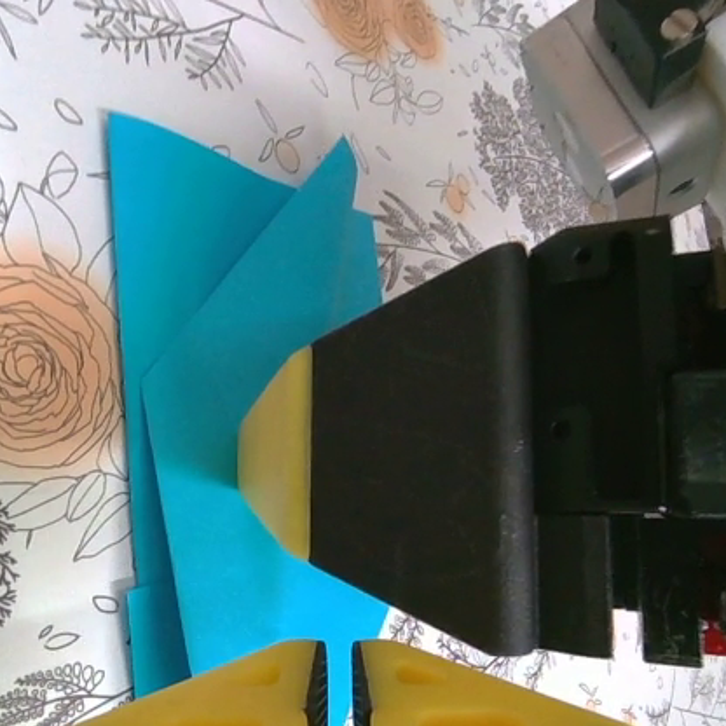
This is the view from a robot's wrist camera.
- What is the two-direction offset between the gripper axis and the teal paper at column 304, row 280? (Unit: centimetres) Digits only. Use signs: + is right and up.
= [-0.8, 2.8]
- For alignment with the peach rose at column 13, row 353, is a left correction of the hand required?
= yep
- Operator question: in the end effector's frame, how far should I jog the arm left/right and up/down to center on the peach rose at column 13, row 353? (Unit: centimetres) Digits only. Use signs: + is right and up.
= [-5.9, 2.9]
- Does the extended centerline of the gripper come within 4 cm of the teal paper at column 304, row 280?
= yep
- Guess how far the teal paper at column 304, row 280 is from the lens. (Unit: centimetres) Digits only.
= 17.4
